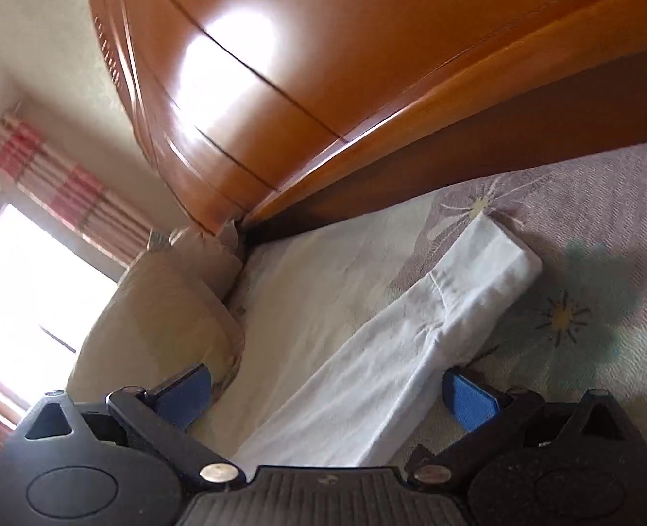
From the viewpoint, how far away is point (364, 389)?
7.59 inches

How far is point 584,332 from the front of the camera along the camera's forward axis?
3.94 inches

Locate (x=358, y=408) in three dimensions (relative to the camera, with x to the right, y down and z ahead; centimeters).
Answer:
(1.9, 7.8, 18.5)

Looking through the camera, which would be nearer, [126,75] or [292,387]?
[292,387]

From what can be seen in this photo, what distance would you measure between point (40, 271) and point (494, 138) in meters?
2.961

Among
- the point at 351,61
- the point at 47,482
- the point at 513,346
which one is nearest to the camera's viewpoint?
the point at 47,482

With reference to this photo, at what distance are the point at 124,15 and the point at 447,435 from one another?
65.3 centimetres

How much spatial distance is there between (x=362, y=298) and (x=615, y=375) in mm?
196

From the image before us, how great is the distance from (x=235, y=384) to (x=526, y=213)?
1.257 ft

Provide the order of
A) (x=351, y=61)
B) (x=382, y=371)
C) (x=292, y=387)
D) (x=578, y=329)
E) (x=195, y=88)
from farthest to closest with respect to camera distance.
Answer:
(x=195, y=88) → (x=292, y=387) → (x=351, y=61) → (x=382, y=371) → (x=578, y=329)

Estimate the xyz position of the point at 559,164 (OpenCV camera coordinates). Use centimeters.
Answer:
(12.4, -5.4, 15.7)

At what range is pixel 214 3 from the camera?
235 mm

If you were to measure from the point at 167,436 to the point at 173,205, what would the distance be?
8.315ft

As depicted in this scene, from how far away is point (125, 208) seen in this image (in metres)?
2.168

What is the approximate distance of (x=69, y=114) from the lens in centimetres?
178.7

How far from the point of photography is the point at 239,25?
24.5 cm

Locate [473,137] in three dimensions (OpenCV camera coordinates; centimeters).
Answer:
(9.4, -8.0, 20.5)

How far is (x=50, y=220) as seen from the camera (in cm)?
209.5

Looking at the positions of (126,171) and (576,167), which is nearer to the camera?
(576,167)

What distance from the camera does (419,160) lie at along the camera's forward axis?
0.870 feet

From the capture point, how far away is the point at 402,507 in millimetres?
48

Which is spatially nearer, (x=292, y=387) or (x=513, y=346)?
(x=513, y=346)

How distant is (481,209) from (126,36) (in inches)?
25.29
